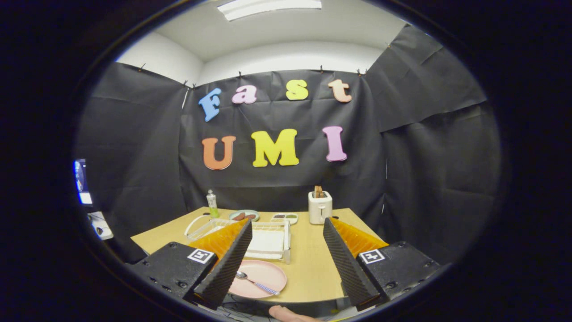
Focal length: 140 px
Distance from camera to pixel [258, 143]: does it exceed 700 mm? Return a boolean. True
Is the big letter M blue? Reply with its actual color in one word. Yellow
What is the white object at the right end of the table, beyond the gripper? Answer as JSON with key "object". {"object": "toaster"}
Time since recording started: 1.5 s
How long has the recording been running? The recording has been running for 1.5 seconds.
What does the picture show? A fisheye view shows a two-jawed gripper facing a table with a toaster, a rack, plates and a bottle, in front of black curtains with colorful letters.
